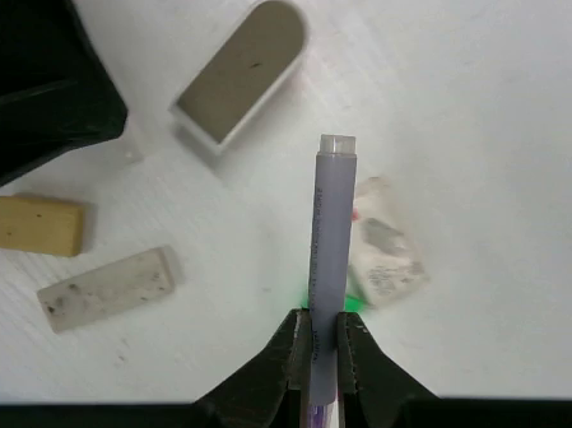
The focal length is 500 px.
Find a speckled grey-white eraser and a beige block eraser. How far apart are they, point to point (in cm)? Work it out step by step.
Speckled grey-white eraser: pixel (133, 282), depth ≈ 21.5 cm
Beige block eraser: pixel (35, 224), depth ≈ 20.6 cm
Gap across the image ≈ 4.5 cm
Depth gap = 21.5 - 20.6 = 0.9 cm
Distance = sqrt(gap across the image^2 + depth gap^2) = sqrt(4.5^2 + 0.9^2) = 4.6 cm
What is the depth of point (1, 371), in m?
0.222
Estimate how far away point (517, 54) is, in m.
0.240
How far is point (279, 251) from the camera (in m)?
0.234
